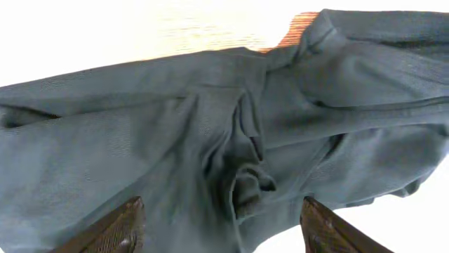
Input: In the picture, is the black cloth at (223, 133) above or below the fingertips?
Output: above
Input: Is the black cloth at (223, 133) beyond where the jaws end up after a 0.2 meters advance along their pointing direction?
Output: no
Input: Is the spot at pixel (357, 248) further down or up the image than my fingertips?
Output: down
